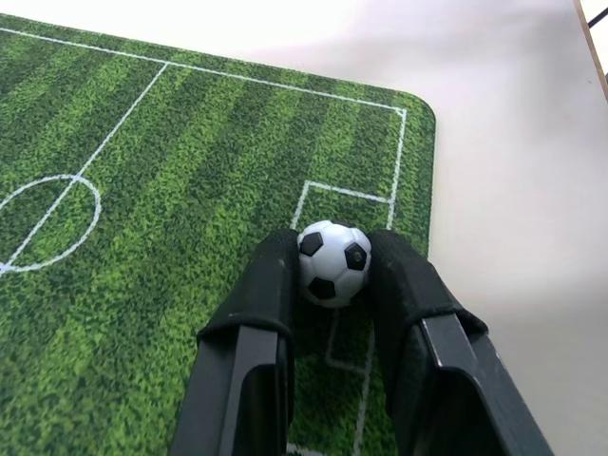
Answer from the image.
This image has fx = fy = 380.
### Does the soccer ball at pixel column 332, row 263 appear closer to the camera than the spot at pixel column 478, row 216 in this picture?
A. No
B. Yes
B

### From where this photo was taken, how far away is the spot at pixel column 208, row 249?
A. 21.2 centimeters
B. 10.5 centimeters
B

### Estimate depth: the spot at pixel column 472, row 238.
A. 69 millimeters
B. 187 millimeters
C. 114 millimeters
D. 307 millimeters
C

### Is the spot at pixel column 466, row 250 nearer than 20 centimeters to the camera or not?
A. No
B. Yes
B

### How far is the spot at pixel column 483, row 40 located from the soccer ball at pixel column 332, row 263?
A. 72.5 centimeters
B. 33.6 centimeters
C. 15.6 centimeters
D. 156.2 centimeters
C

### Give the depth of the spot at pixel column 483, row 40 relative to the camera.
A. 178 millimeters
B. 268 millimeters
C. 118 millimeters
A

